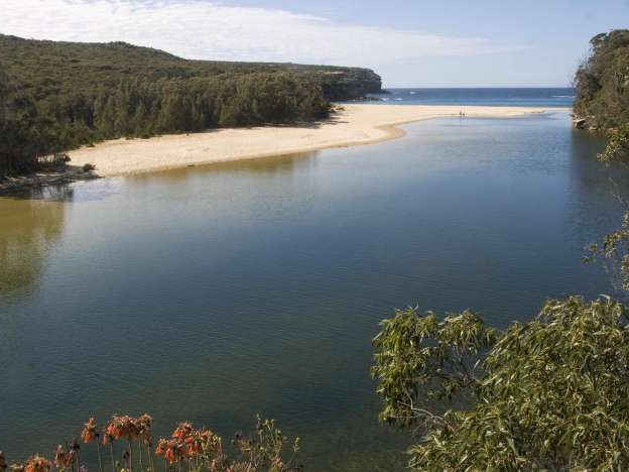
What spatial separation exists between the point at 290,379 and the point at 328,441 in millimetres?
2529

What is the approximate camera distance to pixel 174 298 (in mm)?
19390

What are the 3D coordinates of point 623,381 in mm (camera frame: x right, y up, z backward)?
(2736, -1290, -5498)

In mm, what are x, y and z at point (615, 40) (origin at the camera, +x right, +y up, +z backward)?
(36778, 23851, -75865)

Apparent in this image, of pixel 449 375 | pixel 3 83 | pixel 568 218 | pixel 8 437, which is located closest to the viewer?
pixel 449 375

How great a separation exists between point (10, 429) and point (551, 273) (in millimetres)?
16466

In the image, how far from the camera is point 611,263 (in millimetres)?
20790

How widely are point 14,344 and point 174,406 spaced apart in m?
6.08

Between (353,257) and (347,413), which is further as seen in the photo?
(353,257)

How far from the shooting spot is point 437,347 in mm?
7692

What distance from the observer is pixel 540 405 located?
5.30 m

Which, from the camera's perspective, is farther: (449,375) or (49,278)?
(49,278)

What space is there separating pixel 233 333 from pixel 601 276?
12.2 m

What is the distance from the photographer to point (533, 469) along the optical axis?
209 inches

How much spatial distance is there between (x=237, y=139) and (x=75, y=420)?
173 feet

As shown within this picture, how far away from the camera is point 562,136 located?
66.0m

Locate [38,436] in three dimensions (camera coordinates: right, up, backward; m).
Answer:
(-5.41, -3.93, -12.02)

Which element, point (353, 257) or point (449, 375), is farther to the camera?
point (353, 257)

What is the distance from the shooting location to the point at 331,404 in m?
12.9

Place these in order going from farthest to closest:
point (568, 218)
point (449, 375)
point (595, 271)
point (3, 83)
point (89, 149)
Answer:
point (89, 149) > point (3, 83) > point (568, 218) > point (595, 271) > point (449, 375)

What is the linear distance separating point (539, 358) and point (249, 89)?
73.7 m

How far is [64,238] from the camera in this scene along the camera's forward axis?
27.7 m

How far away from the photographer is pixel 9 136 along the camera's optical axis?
3794 cm
